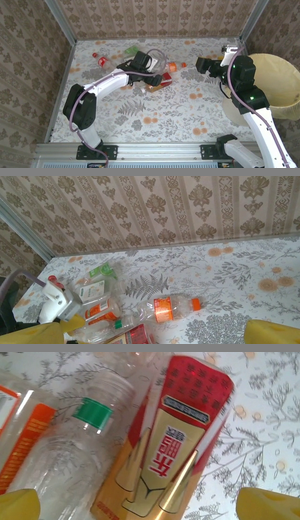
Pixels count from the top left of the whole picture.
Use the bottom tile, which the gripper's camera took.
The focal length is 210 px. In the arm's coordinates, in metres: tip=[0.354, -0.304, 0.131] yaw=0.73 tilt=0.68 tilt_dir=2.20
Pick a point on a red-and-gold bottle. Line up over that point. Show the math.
Red-and-gold bottle: pixel (169, 453)
Where the gripper would land: (132, 488)
Gap right in the picture ≈ 0.026 m
Gap up in the picture ≈ 0.023 m
Picture right, in the arm's axes = (cos(yaw), sin(yaw)) = (cos(0.73), sin(0.73)) = (0.745, 0.667)
Picture up, in the arm's axes = (-sin(yaw), cos(yaw)) = (-0.667, 0.745)
Move = gap right × picture right + gap up × picture up = 0.026 × (0.745, 0.667) + 0.023 × (-0.667, 0.745) = (0.004, 0.034) m
Target = tip + move = (0.354, -0.304) + (0.004, 0.034) = (0.358, -0.270) m
Distance to move = √(0.004² + 0.034²) = 0.034 m
Lined up to begin with (within 0.02 m)? 0.034 ≥ 0.02, so no
